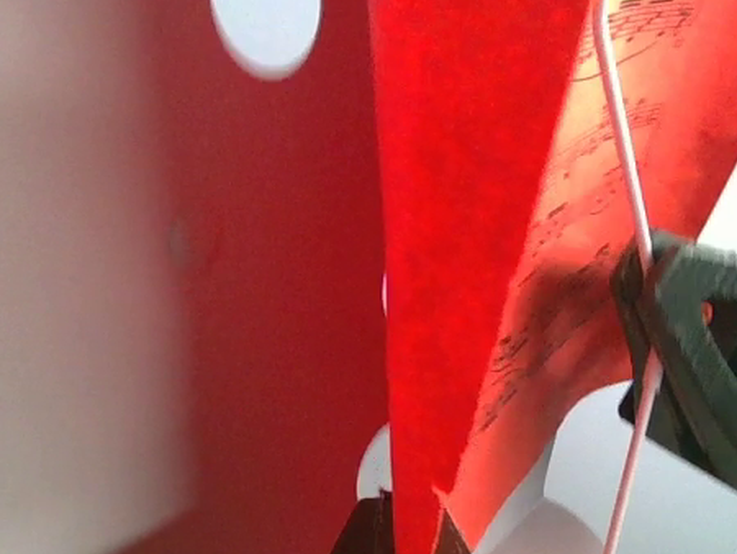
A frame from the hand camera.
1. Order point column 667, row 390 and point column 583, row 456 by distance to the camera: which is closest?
Point column 667, row 390, by the look of it.
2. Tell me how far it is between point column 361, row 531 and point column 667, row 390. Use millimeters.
That's roughly 123 millimeters.
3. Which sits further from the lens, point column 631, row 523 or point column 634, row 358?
Point column 631, row 523, it's more distant.
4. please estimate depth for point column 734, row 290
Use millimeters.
151 millimeters from the camera.
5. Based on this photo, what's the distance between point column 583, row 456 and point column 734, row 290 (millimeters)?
I get 491 millimeters.
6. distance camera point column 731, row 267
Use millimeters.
Its depth is about 150 millimeters.
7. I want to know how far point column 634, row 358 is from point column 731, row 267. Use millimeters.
Straight line: 34 millimeters.
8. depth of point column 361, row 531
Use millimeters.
Approximately 78 millimeters.
